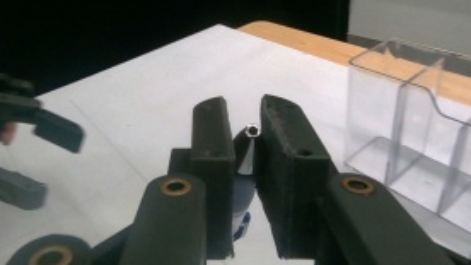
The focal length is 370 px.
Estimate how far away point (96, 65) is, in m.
1.262
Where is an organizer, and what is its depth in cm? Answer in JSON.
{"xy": [466, 149], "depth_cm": 22.8}
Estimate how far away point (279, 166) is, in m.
0.082
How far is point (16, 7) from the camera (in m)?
1.032
